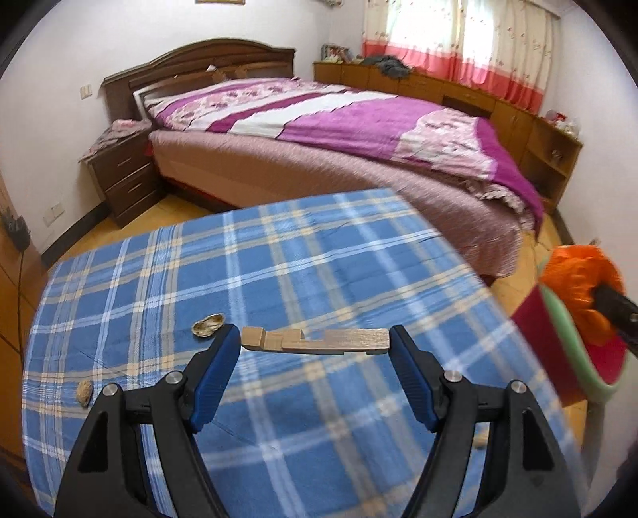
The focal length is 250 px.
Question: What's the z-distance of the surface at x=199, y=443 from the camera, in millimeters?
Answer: 122 mm

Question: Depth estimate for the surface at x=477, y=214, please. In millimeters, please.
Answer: 532 mm

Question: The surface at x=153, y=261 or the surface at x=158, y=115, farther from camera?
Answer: The surface at x=158, y=115

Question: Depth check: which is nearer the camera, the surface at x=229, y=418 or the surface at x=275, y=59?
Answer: The surface at x=229, y=418

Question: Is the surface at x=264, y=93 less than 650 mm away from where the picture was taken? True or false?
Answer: False

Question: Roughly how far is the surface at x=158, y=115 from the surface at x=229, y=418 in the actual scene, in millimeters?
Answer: 1760 mm

